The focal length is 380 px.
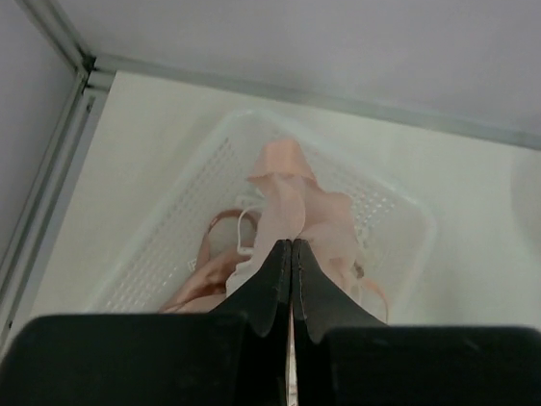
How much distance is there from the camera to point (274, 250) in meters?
0.128

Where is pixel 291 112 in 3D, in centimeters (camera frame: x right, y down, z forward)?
(3.0, -13.1, 54.0)

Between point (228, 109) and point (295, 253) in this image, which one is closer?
point (295, 253)

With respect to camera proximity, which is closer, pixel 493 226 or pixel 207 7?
pixel 207 7

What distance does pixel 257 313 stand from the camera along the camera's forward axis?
7.9cm

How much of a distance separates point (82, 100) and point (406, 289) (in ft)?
1.686

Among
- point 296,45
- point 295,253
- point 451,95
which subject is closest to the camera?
point 295,253

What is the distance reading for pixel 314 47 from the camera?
0.470 metres

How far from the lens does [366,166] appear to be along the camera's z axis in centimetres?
40.7

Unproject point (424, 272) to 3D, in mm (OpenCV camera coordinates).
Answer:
(198, 90, 475)

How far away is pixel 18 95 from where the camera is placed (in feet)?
1.577

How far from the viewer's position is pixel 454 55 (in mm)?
433

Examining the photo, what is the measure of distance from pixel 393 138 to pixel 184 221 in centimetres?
31.4

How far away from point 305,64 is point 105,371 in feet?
1.693

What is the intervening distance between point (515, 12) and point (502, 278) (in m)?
0.317

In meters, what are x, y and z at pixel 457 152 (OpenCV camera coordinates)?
(0.271, -0.073, 0.527)

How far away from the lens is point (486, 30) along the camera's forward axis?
1.277ft

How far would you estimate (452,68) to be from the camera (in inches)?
17.89

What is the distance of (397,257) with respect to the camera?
0.408 meters

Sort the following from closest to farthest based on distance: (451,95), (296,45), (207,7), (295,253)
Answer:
(295,253) < (207,7) < (296,45) < (451,95)

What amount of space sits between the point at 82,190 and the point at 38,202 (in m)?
0.067

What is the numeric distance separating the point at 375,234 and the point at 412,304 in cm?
10.0

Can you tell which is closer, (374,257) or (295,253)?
(295,253)
